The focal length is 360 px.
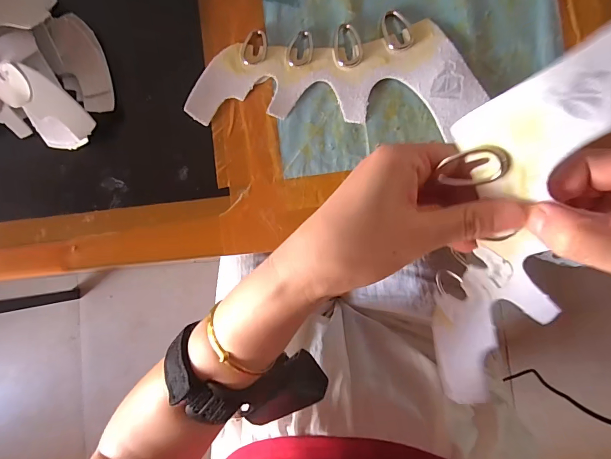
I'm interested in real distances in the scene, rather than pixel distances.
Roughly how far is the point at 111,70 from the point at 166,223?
13.3 centimetres

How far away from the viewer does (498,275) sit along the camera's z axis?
0.714ft

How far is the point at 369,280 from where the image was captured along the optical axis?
0.182 m

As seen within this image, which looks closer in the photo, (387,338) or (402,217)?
(402,217)

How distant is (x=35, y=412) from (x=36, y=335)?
0.244 metres

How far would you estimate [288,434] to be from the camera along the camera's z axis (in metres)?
0.335

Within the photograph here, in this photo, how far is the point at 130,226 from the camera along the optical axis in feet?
0.918

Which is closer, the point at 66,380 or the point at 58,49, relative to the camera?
the point at 58,49

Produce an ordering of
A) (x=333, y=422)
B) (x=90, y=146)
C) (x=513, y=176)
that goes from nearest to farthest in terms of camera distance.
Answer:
(x=513, y=176) → (x=90, y=146) → (x=333, y=422)

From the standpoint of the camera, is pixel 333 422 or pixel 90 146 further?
pixel 333 422

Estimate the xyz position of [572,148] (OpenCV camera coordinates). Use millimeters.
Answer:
(121, -36, 163)

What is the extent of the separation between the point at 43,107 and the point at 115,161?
6.2 centimetres

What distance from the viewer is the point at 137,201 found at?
11.11 inches

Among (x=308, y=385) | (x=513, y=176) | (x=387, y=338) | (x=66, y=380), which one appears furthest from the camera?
(x=66, y=380)

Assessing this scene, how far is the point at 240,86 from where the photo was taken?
27.2cm

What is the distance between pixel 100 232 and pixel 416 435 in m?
0.319

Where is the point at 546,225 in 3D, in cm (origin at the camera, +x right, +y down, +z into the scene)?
(11.6, -0.2, 17.4)

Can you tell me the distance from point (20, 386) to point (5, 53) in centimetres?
124.3

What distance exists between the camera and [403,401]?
1.134ft

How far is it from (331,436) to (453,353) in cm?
15.1

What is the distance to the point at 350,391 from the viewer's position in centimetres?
34.2

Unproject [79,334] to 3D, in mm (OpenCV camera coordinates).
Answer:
(-661, 306, 1055)

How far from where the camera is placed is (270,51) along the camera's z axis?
27.1 centimetres
